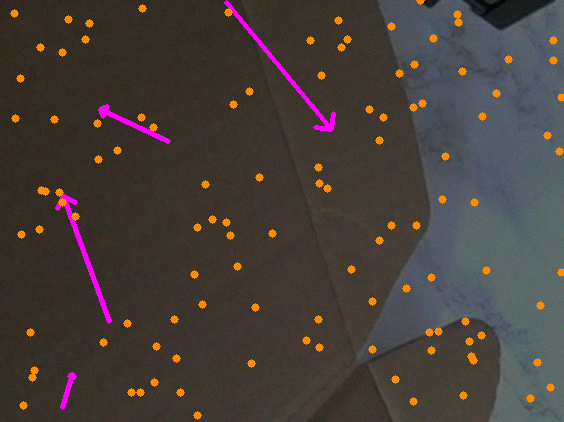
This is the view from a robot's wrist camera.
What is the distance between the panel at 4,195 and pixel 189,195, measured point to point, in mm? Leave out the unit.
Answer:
48
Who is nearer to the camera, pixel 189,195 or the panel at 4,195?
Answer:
panel at 4,195
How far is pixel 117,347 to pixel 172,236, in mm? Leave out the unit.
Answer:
28
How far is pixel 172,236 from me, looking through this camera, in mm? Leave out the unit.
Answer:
159
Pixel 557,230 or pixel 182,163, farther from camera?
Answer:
pixel 557,230
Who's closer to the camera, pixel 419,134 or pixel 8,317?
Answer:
pixel 8,317
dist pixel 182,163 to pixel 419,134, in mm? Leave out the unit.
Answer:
127
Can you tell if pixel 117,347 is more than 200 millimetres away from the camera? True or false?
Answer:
False
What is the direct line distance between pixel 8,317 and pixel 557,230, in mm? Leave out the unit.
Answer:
305
